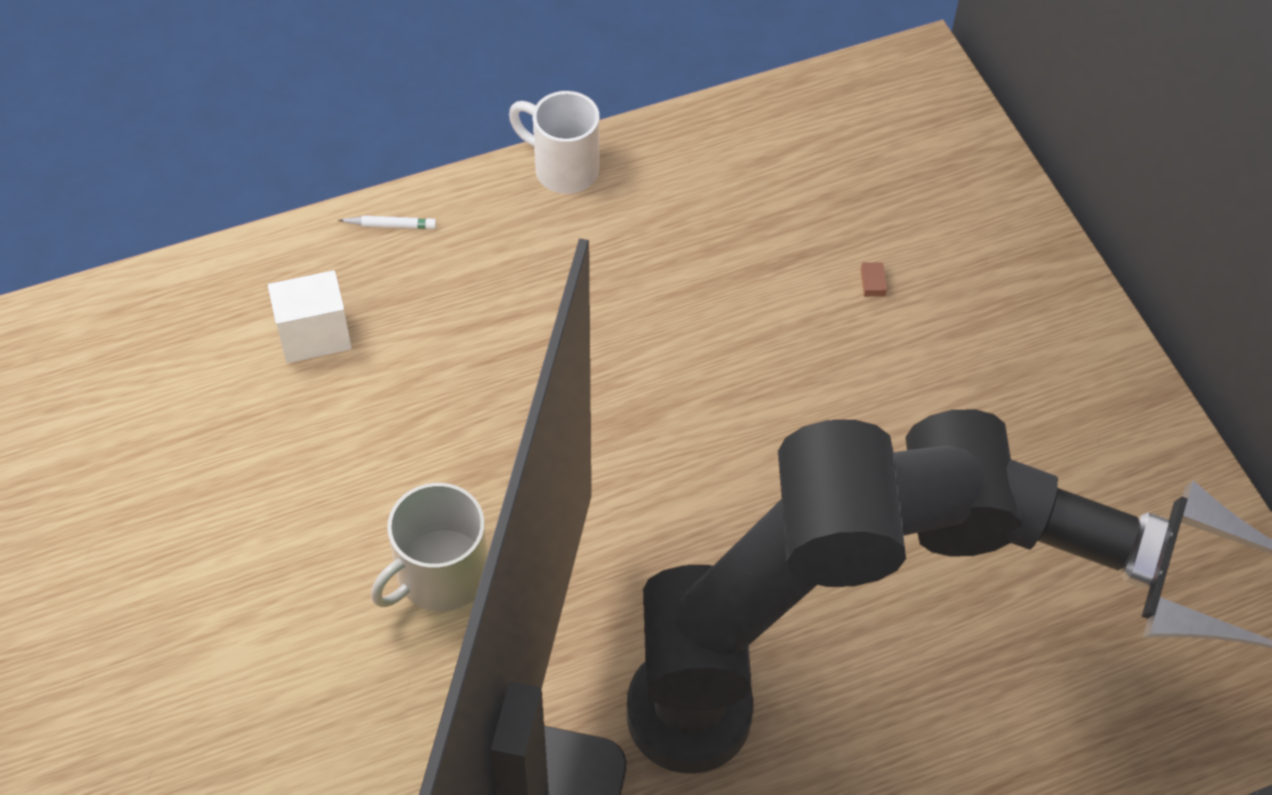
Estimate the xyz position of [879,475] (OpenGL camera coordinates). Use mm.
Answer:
(174, -56, -1334)

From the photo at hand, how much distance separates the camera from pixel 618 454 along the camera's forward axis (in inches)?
71.79

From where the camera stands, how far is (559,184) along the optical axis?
1.987 meters

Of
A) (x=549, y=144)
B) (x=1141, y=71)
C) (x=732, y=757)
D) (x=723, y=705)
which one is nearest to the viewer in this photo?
(x=723, y=705)

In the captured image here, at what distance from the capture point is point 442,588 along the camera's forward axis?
1691mm

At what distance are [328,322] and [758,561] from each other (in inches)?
24.44

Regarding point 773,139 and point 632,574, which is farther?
point 773,139

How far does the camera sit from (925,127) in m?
2.057

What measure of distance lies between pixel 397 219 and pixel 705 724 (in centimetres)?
66.0

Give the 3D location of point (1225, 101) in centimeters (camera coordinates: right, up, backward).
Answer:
(53.4, 26.8, -169.8)

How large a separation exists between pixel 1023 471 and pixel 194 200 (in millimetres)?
1906

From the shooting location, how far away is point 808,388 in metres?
1.869

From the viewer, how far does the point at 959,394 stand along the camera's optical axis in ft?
6.128

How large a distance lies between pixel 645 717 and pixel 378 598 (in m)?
0.262

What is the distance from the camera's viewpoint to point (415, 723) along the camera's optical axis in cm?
166.8

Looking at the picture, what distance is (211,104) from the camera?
10.472ft

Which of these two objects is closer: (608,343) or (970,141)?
(608,343)
